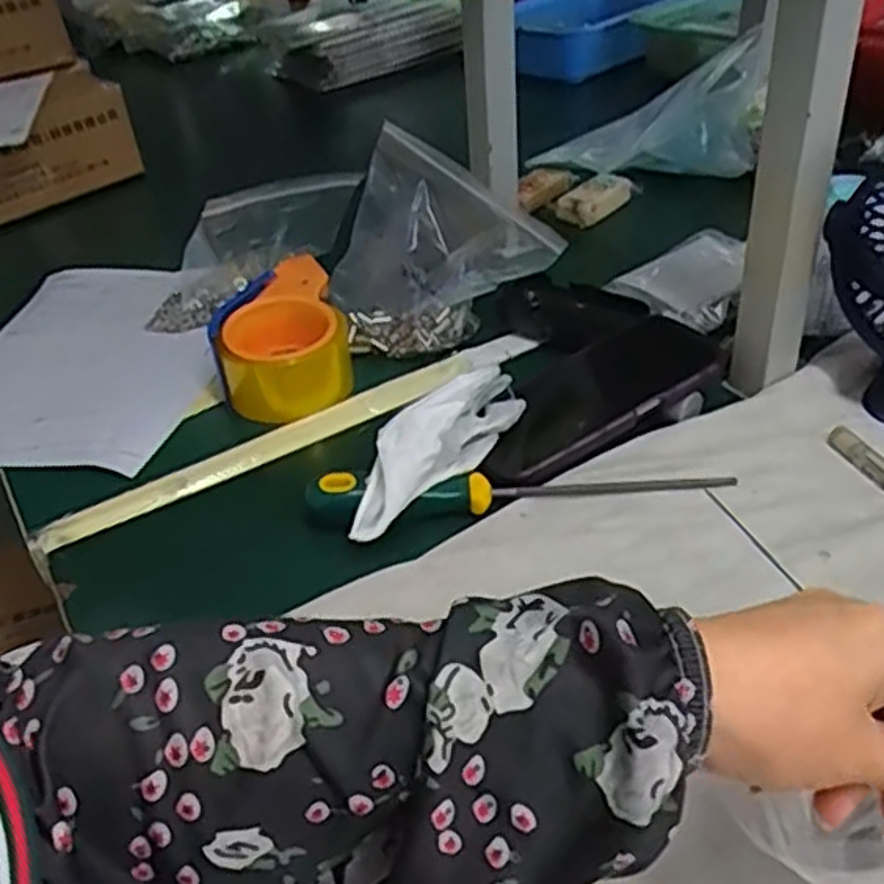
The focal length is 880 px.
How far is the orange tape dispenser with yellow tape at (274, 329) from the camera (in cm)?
65.2
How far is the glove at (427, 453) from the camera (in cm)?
52.9
